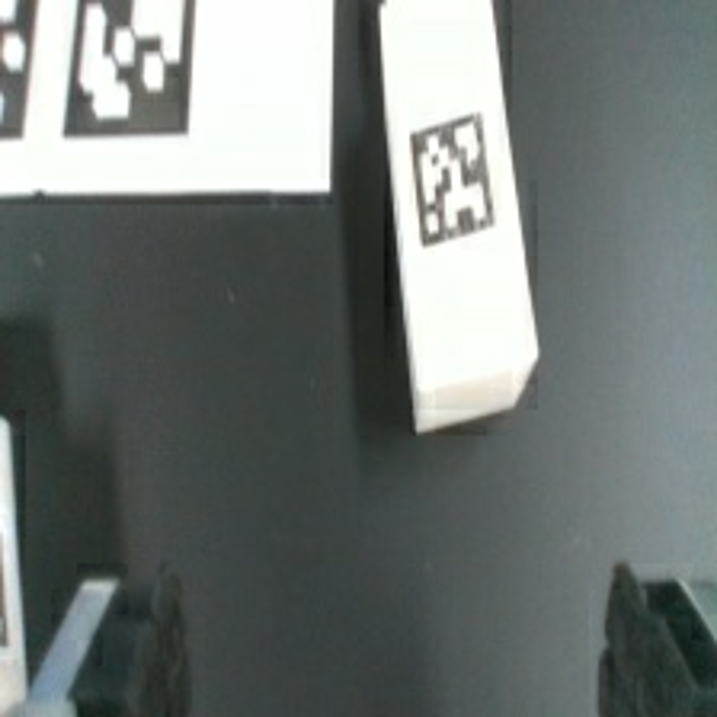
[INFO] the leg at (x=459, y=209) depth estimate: 133 millimetres
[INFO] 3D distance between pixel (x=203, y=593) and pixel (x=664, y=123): 168 millimetres
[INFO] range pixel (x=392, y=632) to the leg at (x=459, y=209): 70 millimetres
